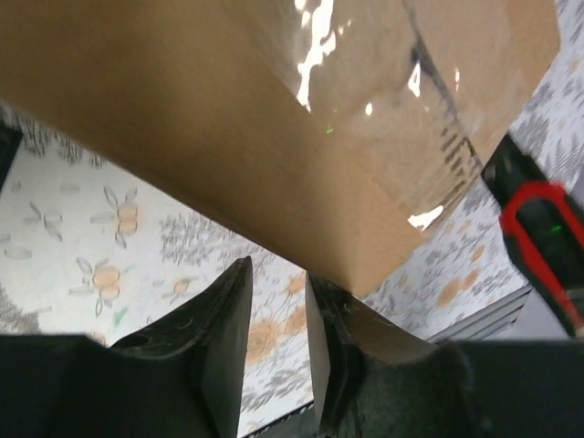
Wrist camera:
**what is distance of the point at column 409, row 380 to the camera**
4.2 centimetres

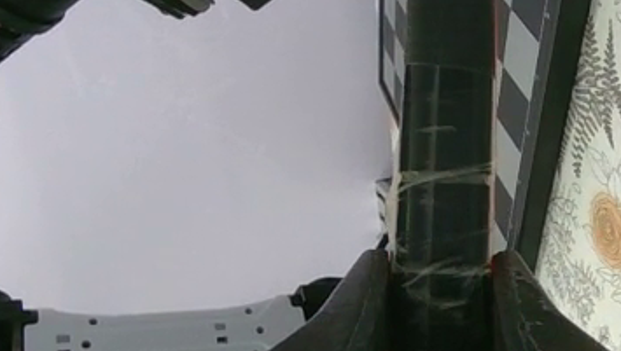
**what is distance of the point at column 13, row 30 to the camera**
26.9 centimetres

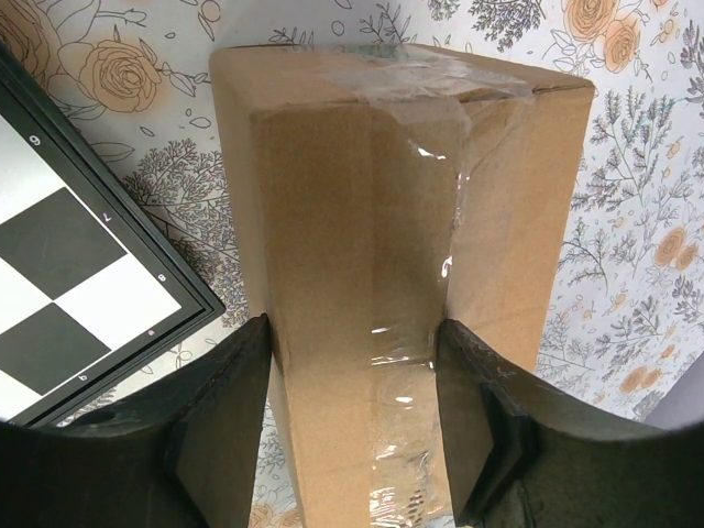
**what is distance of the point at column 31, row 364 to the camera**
20.4 centimetres

